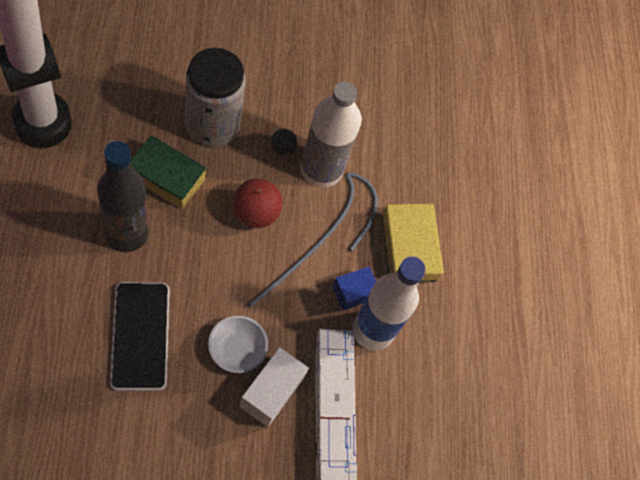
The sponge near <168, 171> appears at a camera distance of 1.28 metres.
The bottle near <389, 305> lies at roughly 1.12 metres from the camera.
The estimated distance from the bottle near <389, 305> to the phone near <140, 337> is 0.34 metres.
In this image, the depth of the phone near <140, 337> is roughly 1.21 metres.
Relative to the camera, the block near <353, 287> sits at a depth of 1.25 metres.
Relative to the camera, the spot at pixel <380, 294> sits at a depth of 1.12 metres.
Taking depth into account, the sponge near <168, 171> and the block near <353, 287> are 0.31 metres apart.
